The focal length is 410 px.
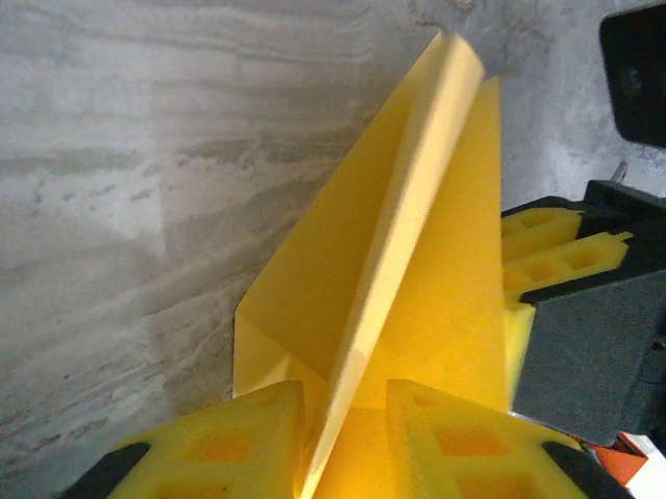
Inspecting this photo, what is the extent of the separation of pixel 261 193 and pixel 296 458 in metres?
0.052

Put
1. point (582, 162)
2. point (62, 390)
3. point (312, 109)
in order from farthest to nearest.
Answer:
1. point (582, 162)
2. point (312, 109)
3. point (62, 390)

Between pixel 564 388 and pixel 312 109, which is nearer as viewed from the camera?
pixel 312 109

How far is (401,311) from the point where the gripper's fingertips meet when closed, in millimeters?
25

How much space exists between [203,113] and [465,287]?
0.067m

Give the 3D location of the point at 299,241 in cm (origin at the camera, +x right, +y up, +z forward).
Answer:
(-0.8, 0.2, 8.7)

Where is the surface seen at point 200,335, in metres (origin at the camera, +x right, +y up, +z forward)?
(-0.026, -0.016, 0.078)

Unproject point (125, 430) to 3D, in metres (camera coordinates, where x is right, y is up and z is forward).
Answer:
(-0.037, -0.032, 0.071)

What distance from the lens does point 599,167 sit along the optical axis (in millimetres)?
396

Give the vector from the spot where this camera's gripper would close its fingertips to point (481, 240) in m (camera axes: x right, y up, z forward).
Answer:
(0.032, 0.037, 0.001)

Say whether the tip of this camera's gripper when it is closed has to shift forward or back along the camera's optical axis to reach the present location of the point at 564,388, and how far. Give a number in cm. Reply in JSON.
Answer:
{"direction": "forward", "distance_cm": 1.9}

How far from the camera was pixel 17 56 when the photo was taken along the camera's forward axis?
46 millimetres

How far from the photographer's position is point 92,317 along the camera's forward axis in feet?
0.200

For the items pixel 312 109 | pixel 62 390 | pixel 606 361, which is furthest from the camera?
pixel 606 361

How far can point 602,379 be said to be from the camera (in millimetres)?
110

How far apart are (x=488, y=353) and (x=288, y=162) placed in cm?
6.5

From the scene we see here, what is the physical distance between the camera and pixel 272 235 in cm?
8.5

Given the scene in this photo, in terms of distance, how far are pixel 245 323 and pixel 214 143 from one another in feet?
0.118

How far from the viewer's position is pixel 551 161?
244 millimetres

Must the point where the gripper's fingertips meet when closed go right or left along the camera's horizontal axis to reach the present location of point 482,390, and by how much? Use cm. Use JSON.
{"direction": "right", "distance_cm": 3.4}

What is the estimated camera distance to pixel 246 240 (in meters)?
0.080

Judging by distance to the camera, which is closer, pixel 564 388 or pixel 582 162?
pixel 564 388

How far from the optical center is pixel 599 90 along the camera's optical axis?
0.300 m

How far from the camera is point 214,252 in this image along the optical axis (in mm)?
75

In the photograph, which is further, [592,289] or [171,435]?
[592,289]

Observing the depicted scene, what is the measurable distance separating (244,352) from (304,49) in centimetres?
6.2

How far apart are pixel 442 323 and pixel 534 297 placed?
2.7 centimetres
